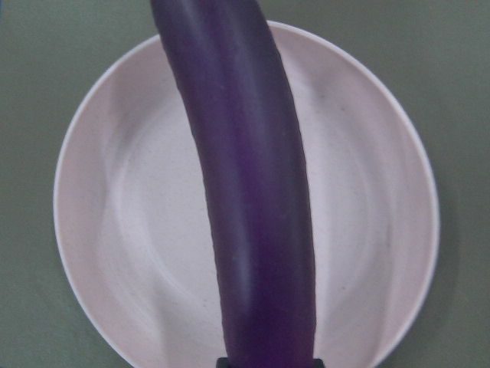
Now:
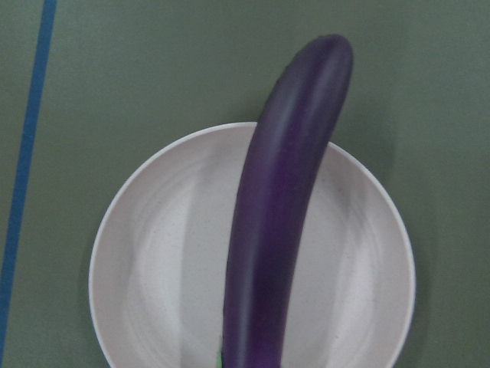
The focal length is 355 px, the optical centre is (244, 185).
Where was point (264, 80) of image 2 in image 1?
out of view
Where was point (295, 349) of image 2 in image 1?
hidden
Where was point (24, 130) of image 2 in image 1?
out of view
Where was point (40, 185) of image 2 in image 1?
out of view
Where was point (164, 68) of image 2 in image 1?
out of view
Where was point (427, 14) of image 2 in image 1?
out of view
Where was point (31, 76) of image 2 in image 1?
out of view
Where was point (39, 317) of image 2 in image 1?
out of view
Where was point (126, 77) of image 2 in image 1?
out of view
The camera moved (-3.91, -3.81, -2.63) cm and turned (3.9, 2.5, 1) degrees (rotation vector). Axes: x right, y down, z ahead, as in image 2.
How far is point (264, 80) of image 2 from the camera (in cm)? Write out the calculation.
Same point in image 1: out of view, so can't triangulate
Depth by eye ≈ 24.7 cm
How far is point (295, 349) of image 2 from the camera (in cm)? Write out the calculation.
Same point in image 1: hidden, so can't triangulate
Depth by eye ≈ 23.7 cm
